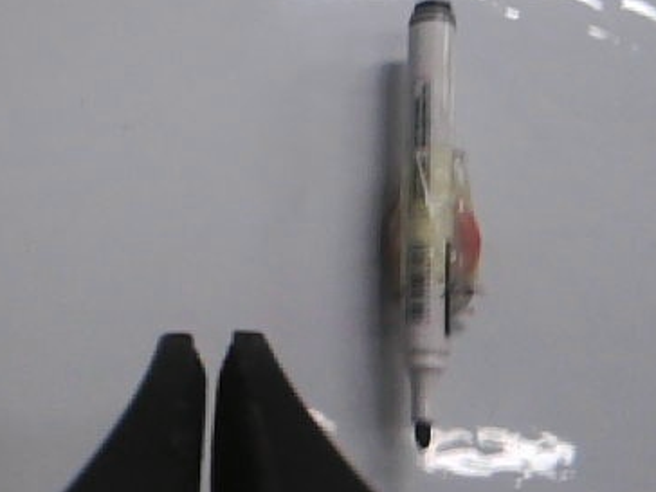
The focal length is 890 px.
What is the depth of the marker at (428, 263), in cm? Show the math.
Real size ≈ 13.9 cm
Endpoints: (428, 0), (428, 446)
Size in pixels = 446 - 0 = 446 px
Distance = focal length * real size / size in pixels = 890 * 13.9 / 446 = 27.7 cm
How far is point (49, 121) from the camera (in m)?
0.306
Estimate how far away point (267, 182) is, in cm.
30.3
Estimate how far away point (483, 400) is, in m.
0.285
